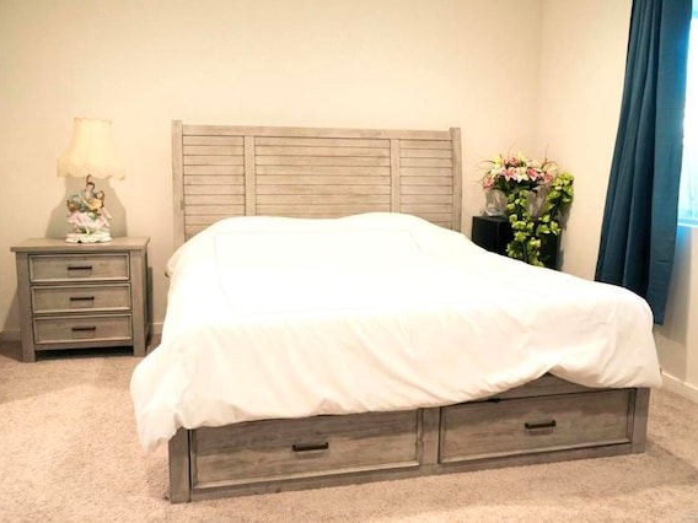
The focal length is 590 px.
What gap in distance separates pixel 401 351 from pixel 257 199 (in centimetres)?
199

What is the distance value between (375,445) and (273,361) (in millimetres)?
498

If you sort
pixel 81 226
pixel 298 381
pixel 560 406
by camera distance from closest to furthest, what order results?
pixel 298 381 < pixel 560 406 < pixel 81 226

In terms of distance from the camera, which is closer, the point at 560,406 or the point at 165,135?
the point at 560,406

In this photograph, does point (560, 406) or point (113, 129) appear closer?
point (560, 406)

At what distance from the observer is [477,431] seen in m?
2.16

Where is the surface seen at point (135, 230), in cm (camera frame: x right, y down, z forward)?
(-138, -20, 379)

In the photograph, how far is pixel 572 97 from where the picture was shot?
384 centimetres

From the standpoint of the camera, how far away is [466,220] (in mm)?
4232

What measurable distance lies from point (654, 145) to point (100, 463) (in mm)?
2943

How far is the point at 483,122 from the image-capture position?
417 cm

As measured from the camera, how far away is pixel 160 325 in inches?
155

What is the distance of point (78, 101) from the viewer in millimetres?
3616

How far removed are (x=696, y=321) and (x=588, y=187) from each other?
1100mm

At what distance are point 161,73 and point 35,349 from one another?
183cm

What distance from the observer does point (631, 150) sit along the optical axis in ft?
10.3

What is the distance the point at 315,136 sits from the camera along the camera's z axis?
3.75m

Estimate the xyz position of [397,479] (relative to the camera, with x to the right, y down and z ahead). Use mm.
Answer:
(172, 773, 2091)

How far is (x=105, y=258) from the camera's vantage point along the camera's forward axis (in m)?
3.38

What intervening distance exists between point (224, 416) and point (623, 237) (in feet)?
7.88

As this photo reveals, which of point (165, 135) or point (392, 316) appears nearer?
point (392, 316)

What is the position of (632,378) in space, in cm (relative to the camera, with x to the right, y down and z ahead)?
(105, 44, 221)

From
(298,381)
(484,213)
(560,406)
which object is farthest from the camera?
(484,213)
